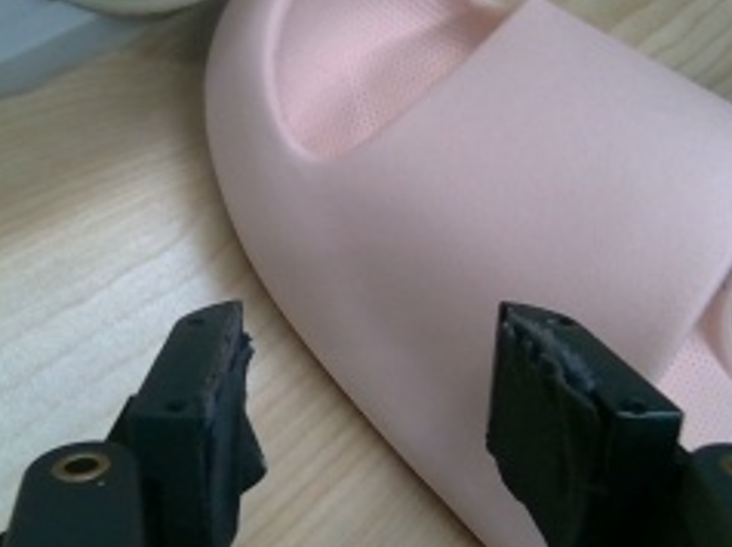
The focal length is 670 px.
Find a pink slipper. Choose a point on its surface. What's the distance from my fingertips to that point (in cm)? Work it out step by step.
Where the fingertips would meet: at (365, 385), depth: about 11.2 cm
Pink slipper: at (469, 161), depth: about 14.0 cm
Forward = object depth - fingertip depth = 14.0 - 11.2 = 2.8 cm
Right of the fingertips: about 2.4 cm
Down from the fingertips: about -4.5 cm
Straight-line distance = sqrt(forward^2 + right^2 + down^2) = sqrt(2.8^2 + 2.4^2 + (-4.5)^2) = 5.8 cm
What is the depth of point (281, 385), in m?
0.168
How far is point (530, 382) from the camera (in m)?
0.092
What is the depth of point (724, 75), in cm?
28.7
